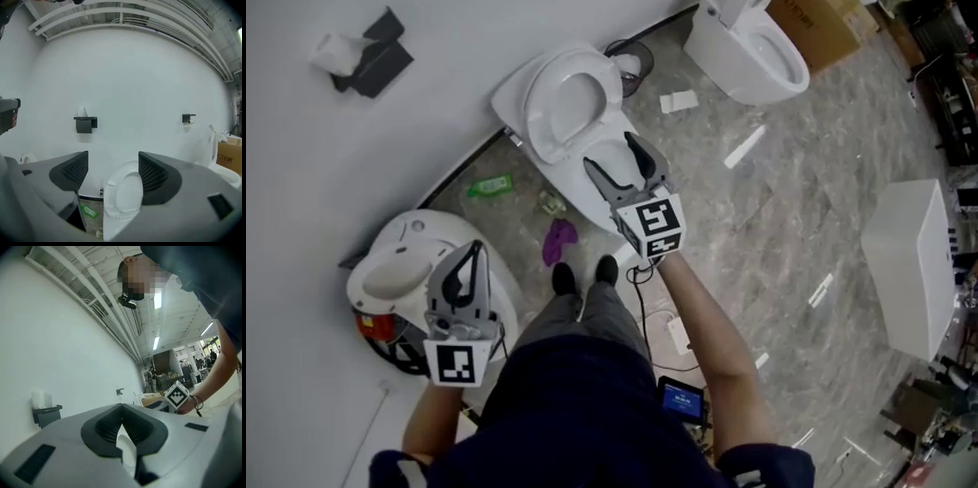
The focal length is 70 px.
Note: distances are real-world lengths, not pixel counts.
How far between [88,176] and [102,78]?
1055 mm

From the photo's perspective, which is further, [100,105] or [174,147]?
[174,147]

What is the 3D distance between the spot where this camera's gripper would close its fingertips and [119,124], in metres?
0.550

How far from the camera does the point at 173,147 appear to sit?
0.734 metres

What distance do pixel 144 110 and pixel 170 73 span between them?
64.9cm

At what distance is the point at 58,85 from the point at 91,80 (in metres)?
0.403

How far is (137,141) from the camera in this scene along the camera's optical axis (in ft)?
2.226

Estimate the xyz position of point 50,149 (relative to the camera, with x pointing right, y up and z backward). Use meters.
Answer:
(-0.794, -0.341, -0.561)

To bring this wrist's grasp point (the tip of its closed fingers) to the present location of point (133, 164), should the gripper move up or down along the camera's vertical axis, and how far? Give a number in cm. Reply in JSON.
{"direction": "down", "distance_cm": 21.7}

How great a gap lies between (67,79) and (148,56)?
102.3 centimetres

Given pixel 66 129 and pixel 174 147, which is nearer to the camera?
pixel 66 129

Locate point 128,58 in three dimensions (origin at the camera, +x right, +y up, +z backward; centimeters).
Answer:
(10.8, 72.8, -66.6)

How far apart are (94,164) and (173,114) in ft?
3.345

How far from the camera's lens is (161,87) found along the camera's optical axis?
2.327 feet

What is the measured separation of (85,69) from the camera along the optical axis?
0.607 meters

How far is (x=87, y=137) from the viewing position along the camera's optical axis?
0.619 metres

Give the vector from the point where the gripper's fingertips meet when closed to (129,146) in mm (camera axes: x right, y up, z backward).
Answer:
(105, -199, -562)

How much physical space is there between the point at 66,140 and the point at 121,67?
3.173 feet

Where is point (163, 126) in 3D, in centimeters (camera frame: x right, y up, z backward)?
(45.3, -5.9, -71.2)

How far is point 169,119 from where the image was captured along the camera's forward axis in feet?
2.368

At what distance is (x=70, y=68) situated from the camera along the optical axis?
582 millimetres

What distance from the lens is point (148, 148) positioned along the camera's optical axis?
69.3cm

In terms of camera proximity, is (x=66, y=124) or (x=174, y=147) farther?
(x=174, y=147)

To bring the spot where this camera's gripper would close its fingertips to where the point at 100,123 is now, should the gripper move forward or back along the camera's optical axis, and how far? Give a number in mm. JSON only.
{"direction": "forward", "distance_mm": 528}

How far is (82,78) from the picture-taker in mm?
605
